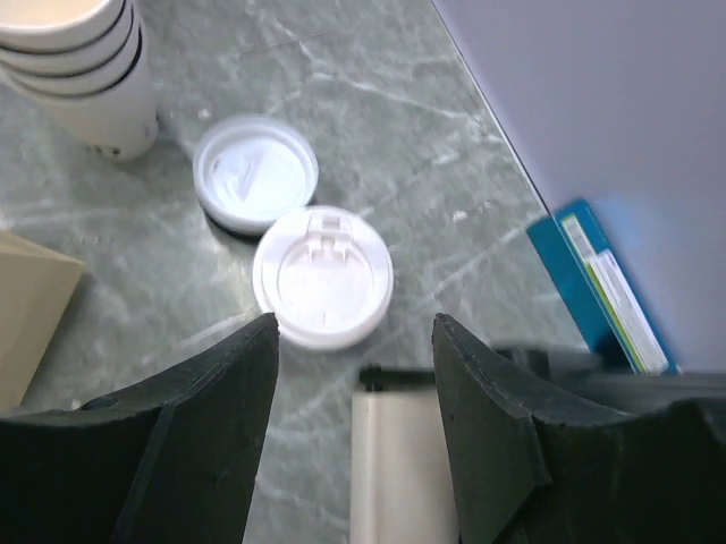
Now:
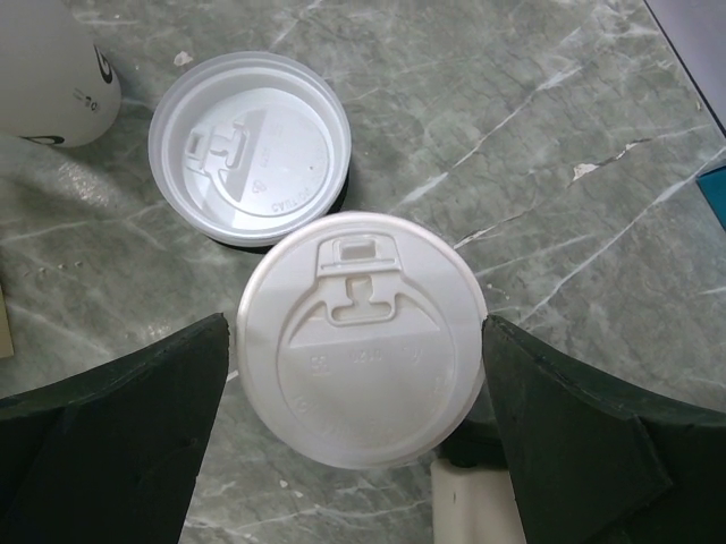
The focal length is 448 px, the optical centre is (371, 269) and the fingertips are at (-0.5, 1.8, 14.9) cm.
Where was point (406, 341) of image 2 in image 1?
[350, 275]
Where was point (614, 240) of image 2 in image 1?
[476, 260]
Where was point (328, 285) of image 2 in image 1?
[312, 237]
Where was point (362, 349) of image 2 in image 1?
[325, 275]
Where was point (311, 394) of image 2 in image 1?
[295, 295]
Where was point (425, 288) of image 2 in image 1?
[363, 249]
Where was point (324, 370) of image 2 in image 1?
[303, 283]
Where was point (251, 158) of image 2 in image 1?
[253, 177]
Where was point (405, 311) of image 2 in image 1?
[351, 259]
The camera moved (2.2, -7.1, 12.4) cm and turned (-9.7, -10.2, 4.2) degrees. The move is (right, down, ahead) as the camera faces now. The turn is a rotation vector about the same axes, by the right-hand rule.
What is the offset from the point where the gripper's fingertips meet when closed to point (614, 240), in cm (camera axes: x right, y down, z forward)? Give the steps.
In image 1: (476, 260)
Lens distortion: small
With the camera's turn undone = (476, 260) rotated by (9.7, 10.2, -4.2) degrees = (564, 169)
Parallax in y = 169 - 240 = -71 px
Pixels from centre = 169 - 269 = -100 px
Depth = (focal length * move down - pixels from centre * move ahead) / parallax = (448 * (-7.1) - (-100) * 12.4) / (-71) = (-3180.8 - (-1240)) / (-71) = -1940.8 / (-71) = 27.3 cm
Right of the camera ≈ 15.0 cm
Down from the camera ≈ -1.8 cm
Offset = (right, down, depth) - fingertips = (15.0, -1.8, 27.3) - (-0.5, 1.8, 14.9) = (15.5, -3.6, 12.4) cm
Is that point where the fingertips would close? no
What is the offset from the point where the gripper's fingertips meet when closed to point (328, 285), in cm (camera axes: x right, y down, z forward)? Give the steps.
In image 1: (312, 237)
Lens distortion: small
With the camera's turn undone = (312, 237) rotated by (9.7, 10.2, -4.2) degrees = (387, 161)
Parallax in y = 161 - 285 = -124 px
Pixels from centre = 161 - 269 = -108 px
Depth = (focal length * move down - pixels from centre * move ahead) / parallax = (448 * (-7.1) - (-108) * 12.4) / (-124) = (-3180.8 - (-1339.2)) / (-124) = -1841.6 / (-124) = 14.9 cm
Right of the camera = (x - centre x) * depth / focal length = (328 - 371) * 14.9 / 448 = -1.4 cm
Down from the camera = (y - centre y) * depth / focal length = (285 - 269) * 14.9 / 448 = 0.5 cm
Offset = (right, down, depth) - fingertips = (-1.4, 0.5, 14.9) - (-0.5, 1.8, 14.9) = (-0.9, -1.3, 0.0) cm
Is that point where the fingertips would close? maybe
